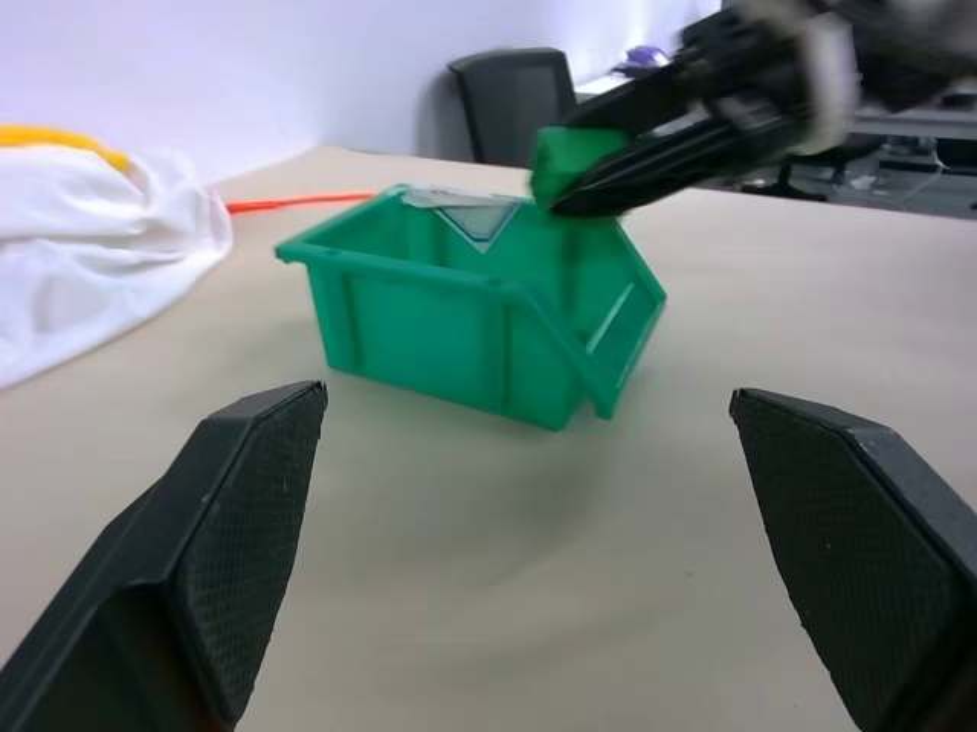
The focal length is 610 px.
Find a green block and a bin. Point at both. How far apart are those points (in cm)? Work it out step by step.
Green block: pixel (568, 151), depth: about 25.6 cm
Bin: pixel (513, 311), depth: about 26.3 cm
Gap in the image plane: about 7.2 cm
Depth gap = 26.3 - 25.6 = 0.7 cm
Total distance = sqrt(gap in the image plane^2 + depth gap^2) = sqrt(7.2^2 + 0.7^2) = 7.2 cm
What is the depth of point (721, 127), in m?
0.22
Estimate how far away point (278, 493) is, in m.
0.08
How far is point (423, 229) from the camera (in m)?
0.37
